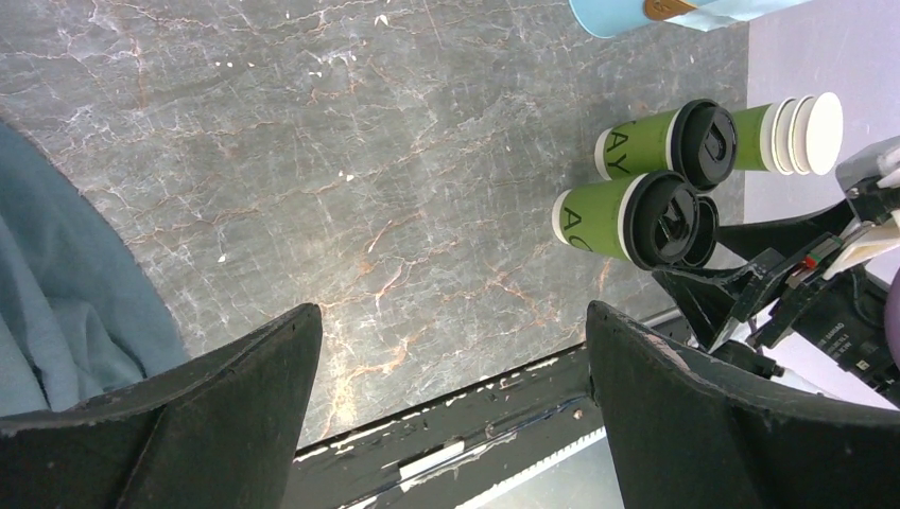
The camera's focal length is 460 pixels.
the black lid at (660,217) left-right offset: 6.8 inches right
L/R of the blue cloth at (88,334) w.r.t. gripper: left
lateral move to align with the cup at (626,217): 5.9 inches right
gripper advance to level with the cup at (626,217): 7.6 inches
